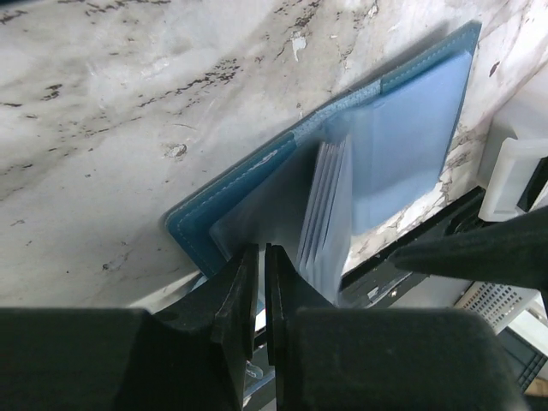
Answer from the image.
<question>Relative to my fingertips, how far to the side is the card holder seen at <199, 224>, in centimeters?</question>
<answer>left: 2.2 cm</answer>
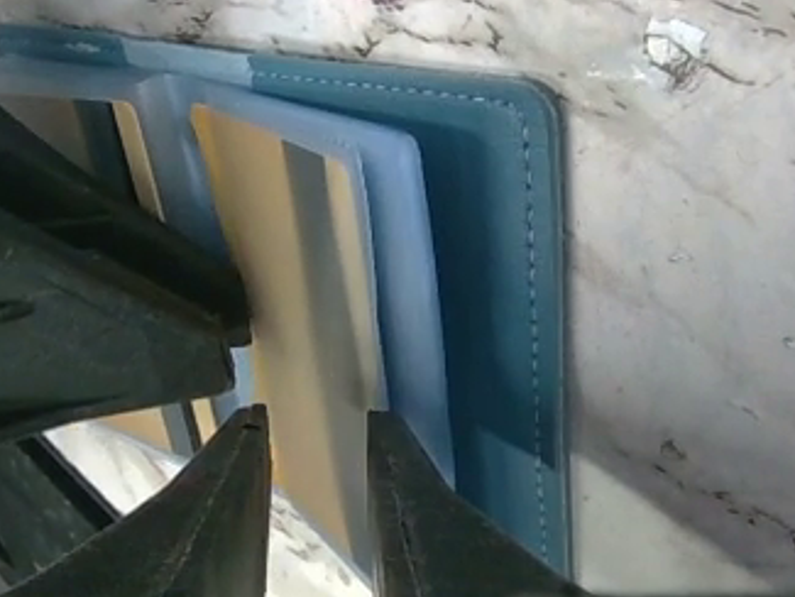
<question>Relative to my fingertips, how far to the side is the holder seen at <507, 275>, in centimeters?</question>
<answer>right: 2.8 cm</answer>
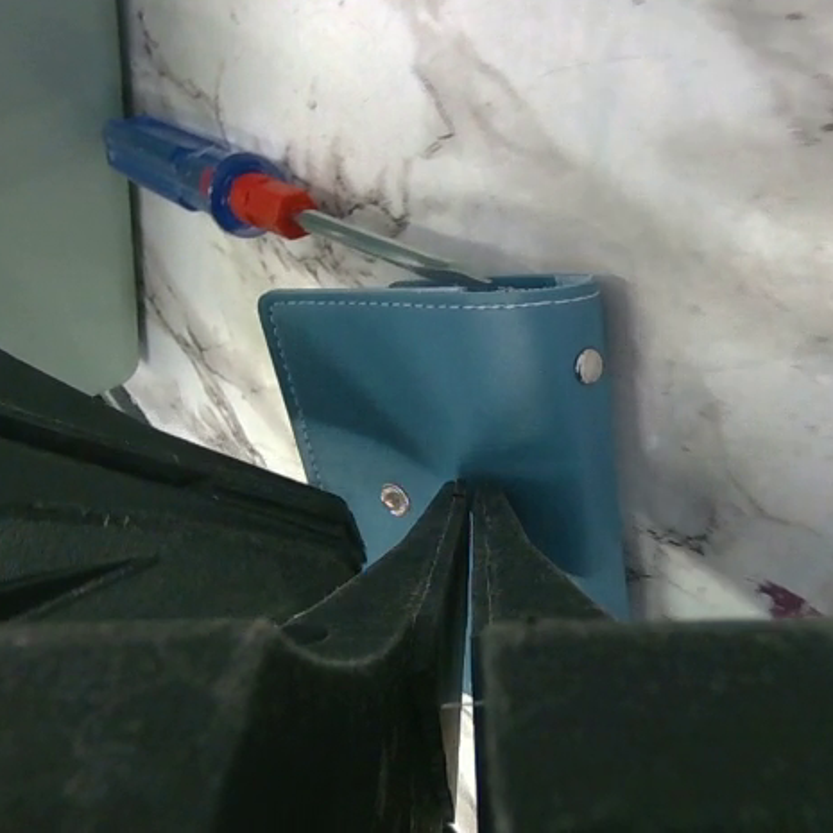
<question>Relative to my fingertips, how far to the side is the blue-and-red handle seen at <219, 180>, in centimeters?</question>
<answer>left: 7.2 cm</answer>
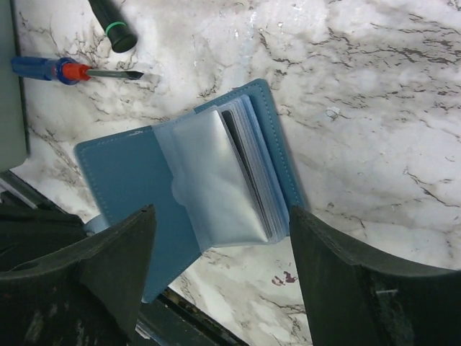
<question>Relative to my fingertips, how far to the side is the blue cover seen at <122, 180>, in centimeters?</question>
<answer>left: 6.3 cm</answer>
